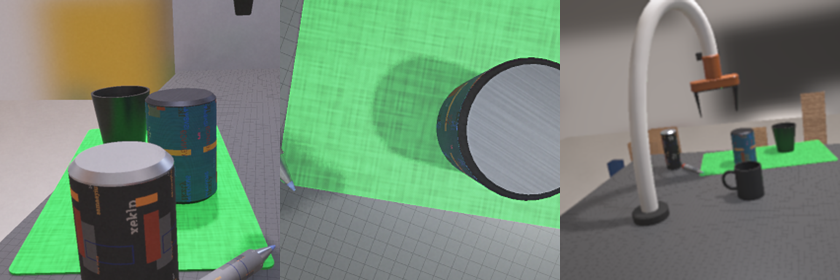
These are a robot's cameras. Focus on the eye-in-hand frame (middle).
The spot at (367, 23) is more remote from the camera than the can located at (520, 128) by 101mm.
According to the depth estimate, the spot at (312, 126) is 334mm from the camera.
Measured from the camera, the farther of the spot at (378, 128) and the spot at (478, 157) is the spot at (378, 128).
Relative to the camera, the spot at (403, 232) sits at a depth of 343mm.
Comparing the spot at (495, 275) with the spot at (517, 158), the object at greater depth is the spot at (495, 275).
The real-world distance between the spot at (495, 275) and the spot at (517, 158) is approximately 151mm.
